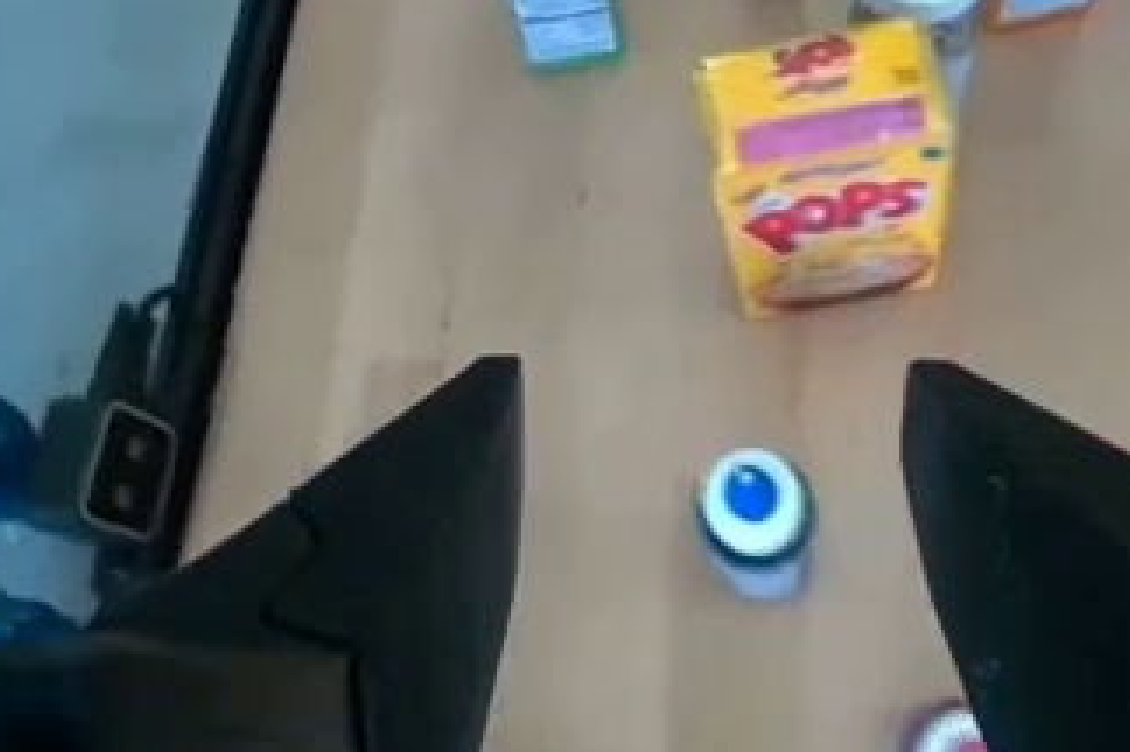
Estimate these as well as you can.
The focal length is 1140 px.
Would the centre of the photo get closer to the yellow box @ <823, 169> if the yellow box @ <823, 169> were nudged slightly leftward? yes
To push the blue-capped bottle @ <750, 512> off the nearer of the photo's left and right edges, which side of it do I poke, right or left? left
